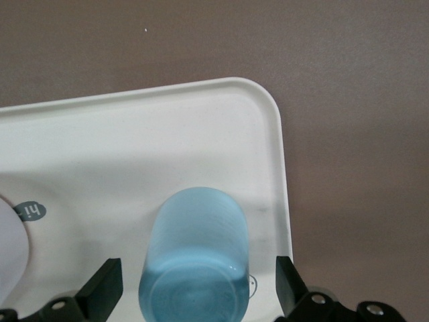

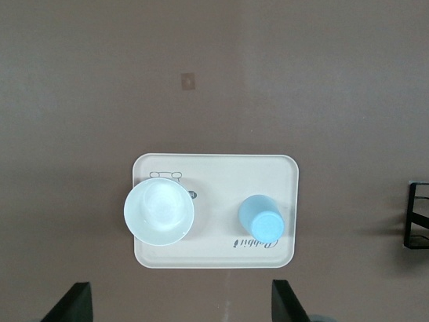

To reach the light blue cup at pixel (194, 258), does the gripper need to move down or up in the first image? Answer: Up
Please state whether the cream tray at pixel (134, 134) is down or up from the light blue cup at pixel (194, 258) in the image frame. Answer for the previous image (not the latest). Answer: Up
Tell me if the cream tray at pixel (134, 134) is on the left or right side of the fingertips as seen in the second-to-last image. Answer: Left
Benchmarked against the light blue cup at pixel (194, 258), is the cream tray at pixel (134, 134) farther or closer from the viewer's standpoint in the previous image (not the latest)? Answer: Farther
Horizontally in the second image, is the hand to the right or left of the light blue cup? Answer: Left
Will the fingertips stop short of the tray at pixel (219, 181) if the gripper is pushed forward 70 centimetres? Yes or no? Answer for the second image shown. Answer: No
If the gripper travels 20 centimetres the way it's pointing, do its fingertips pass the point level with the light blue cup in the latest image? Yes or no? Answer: No
